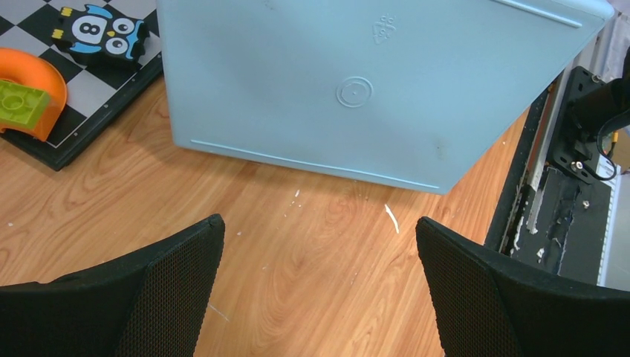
which of pixel (x=389, y=82) and pixel (x=455, y=332) does the camera see from farther away
=> pixel (x=389, y=82)
Is pixel (x=169, y=321) set back farther from the camera than pixel (x=575, y=272)?
=> no
Which one's nearer, pixel (x=320, y=58) or pixel (x=193, y=193)?
=> pixel (x=320, y=58)
